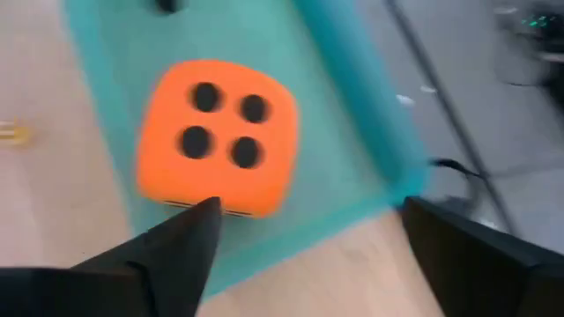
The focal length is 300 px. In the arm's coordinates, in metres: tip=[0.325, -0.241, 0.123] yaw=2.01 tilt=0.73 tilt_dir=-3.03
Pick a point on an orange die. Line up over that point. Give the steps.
Orange die: at (218, 145)
Going straight down, the gripper lands at: (249, 240)
Gap right in the image ≈ -0.034 m
Gap up in the image ≈ 0.038 m
Image right, in the arm's axes = (cos(yaw), sin(yaw)) = (cos(2.01), sin(2.01)) = (-0.425, 0.905)
Image up, in the arm's axes = (-sin(yaw), cos(yaw)) = (-0.905, -0.425)
Move = gap right × image right + gap up × image up = -0.034 × (-0.425, 0.905) + 0.038 × (-0.905, -0.425) = (-0.020, -0.047) m
New position = tip + move = (0.325, -0.241) + (-0.020, -0.047) = (0.305, -0.288) m
Length of the move = √((-0.020)² + (-0.047)²) = 0.051 m
Lined up to begin with (within 0.02 m)? 0.051 ≥ 0.02, so no
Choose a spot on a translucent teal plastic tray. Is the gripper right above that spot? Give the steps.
Translucent teal plastic tray: at (296, 39)
Going straight down, the gripper lands at: (249, 240)
Gap right in the image ≈ 0.035 m
Gap up in the image ≈ 0.187 m
Image right, in the arm's axes = (cos(yaw), sin(yaw)) = (cos(2.01), sin(2.01)) = (-0.425, 0.905)
Image up, in the arm's axes = (-sin(yaw), cos(yaw)) = (-0.905, -0.425)
Move = gap right × image right + gap up × image up = 0.035 × (-0.425, 0.905) + 0.187 × (-0.905, -0.425) = (-0.184, -0.048) m
New position = tip + move = (0.325, -0.241) + (-0.184, -0.048) = (0.141, -0.289) m
Length of the move = √((-0.184)² + (-0.048)²) = 0.190 m
Lined up (within 0.02 m)? 0.190 ≥ 0.02, so no
